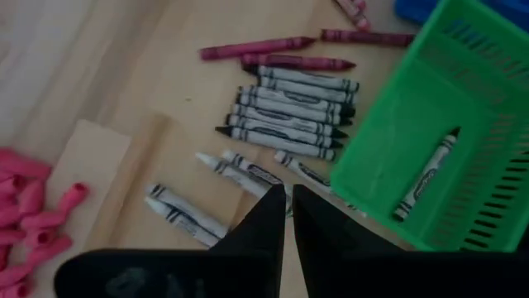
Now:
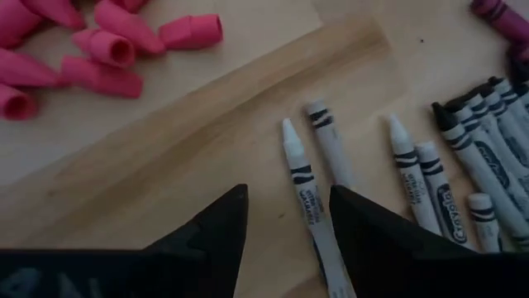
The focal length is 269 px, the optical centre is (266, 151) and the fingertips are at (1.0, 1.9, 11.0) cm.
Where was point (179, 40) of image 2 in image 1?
[69, 205]
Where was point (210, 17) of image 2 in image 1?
[72, 190]
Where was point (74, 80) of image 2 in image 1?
[36, 262]
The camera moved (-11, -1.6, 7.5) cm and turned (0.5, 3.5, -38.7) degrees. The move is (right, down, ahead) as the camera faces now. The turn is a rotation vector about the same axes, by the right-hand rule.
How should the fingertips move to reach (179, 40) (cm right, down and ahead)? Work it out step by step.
In image 1: (69, 205)
Lens distortion: small
Corrected for the turn = (69, 205) rotated by (-0.5, -3.5, 38.7) degrees = (53, 63)
Disparity in x = 53 - 179 = -126 px
Pixels from centre = 53 - 266 = -213 px
Depth = (focal length * move right - pixels from centre * move ahead) / disparity = (269 * (-11) - (-213) * 7.5) / (-126) = (-2959 - (-1597.5)) / (-126) = -1361.5 / (-126) = 10.8 cm
Right of the camera = (x - centre x) * depth / focal length = (179 - 266) * 10.8 / 269 = -3.5 cm
Down from the camera = (y - centre y) * depth / focal length = (40 - 151) * 10.8 / 269 = -4.5 cm
Offset = (right, down, depth) - fingertips = (-3.5, -4.5, 10.8) - (1.0, 1.9, 11.0) = (-4.5, -6.4, -0.2) cm
Is that point where the fingertips would close? no
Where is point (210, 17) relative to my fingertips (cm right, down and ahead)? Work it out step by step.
In image 1: (72, 190)
Lens distortion: small
Corrected for the turn = (72, 190) rotated by (-0.5, -3.5, 38.7) degrees = (66, 53)
Disparity in x = 66 - 210 = -144 px
Pixels from centre = 66 - 266 = -200 px
Depth = (focal length * move right - pixels from centre * move ahead) / disparity = (269 * (-11) - (-200) * 7.5) / (-144) = (-2959 - (-1500)) / (-144) = -1459 / (-144) = 10.1 cm
Right of the camera = (x - centre x) * depth / focal length = (210 - 266) * 10.1 / 269 = -2.1 cm
Down from the camera = (y - centre y) * depth / focal length = (17 - 151) * 10.1 / 269 = -5.0 cm
Offset = (right, down, depth) - fingertips = (-2.1, -5.0, 10.1) - (1.0, 1.9, 11.0) = (-3.1, -6.9, -0.9) cm
Is that point where the fingertips would close? no
